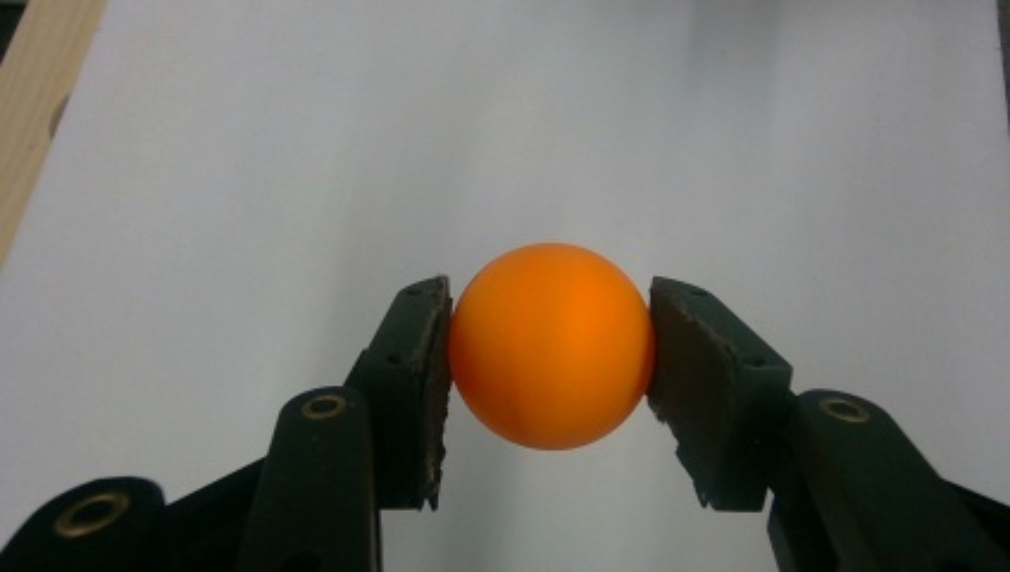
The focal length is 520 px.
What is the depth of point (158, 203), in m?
0.288
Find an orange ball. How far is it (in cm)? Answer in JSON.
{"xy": [551, 325], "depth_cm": 7.8}
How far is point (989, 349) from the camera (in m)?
0.208
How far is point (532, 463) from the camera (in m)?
0.224
